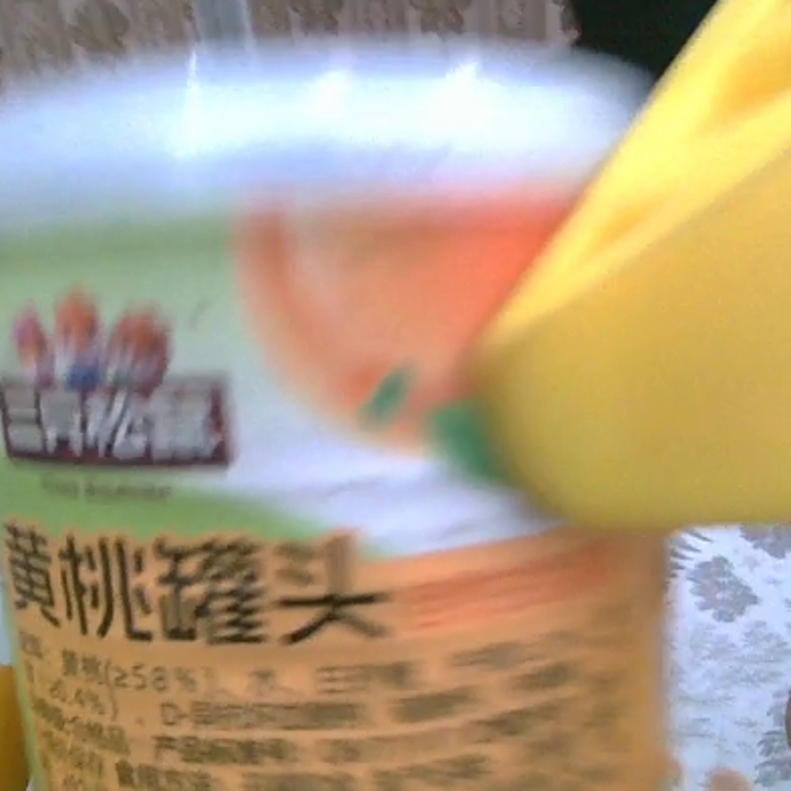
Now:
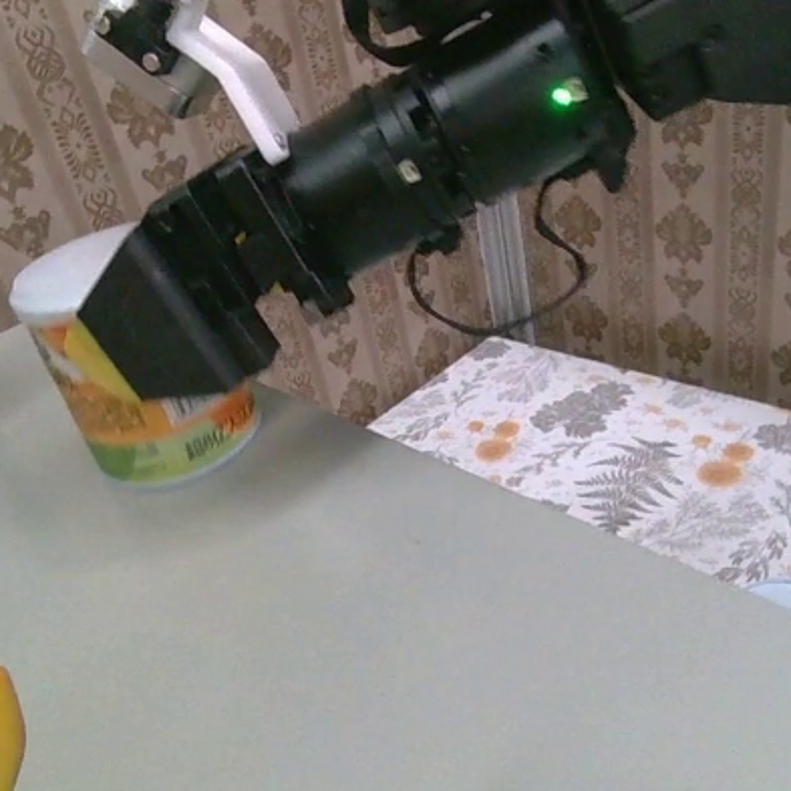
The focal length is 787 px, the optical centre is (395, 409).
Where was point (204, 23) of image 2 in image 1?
out of view
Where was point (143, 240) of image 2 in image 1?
moved
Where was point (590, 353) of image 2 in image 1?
hidden
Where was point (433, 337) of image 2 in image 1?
hidden
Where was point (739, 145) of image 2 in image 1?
hidden
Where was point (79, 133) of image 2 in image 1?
out of view
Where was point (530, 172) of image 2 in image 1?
moved
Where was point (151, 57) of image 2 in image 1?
out of view
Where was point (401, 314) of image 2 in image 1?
hidden
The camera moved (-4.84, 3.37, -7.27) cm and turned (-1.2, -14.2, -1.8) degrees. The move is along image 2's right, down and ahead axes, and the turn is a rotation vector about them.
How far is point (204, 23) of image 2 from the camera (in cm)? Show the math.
Same point in image 1: out of view, so can't triangulate
Depth ≈ 25.9 cm
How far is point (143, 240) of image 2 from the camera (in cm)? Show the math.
Same point in image 1: it moved, so can't triangulate
Depth ≈ 24.1 cm
